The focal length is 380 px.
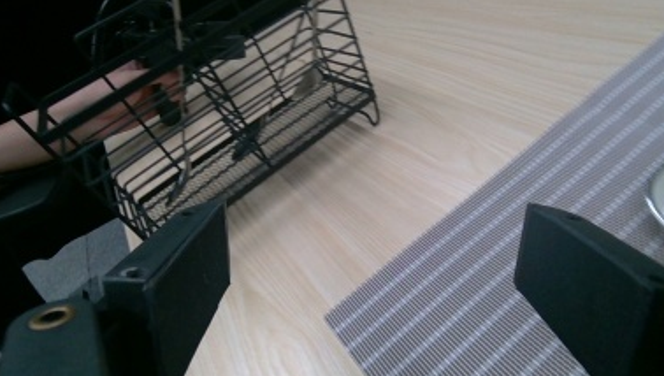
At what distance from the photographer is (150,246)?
0.240 ft

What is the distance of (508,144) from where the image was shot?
10.17 inches

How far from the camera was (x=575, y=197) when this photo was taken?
21.2 centimetres

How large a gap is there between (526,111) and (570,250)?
22.7cm

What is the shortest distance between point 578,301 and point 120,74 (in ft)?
1.52

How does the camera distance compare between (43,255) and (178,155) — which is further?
(43,255)

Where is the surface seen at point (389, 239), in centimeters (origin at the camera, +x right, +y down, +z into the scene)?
(3.6, 3.2, 23.9)

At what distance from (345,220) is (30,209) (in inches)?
13.00

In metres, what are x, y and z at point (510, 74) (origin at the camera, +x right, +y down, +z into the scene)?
(0.146, -0.093, 0.311)

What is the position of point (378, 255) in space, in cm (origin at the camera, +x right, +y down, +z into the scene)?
(2.9, 4.1, 23.3)

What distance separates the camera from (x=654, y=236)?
7.19 inches

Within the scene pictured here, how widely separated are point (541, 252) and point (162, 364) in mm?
83

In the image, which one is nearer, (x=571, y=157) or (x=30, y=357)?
(x=30, y=357)

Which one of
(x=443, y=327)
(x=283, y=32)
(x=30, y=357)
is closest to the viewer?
(x=30, y=357)

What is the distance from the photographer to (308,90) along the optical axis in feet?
1.15

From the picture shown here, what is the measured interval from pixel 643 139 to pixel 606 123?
23mm

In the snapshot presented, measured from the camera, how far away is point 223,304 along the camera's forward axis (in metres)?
0.25

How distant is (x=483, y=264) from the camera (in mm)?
204

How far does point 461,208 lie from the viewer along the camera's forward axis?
0.772 feet

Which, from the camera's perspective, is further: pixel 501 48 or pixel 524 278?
pixel 501 48

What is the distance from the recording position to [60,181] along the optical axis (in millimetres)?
412

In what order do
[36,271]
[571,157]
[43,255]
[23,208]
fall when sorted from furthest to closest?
[36,271] → [43,255] → [23,208] → [571,157]

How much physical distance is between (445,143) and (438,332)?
145mm
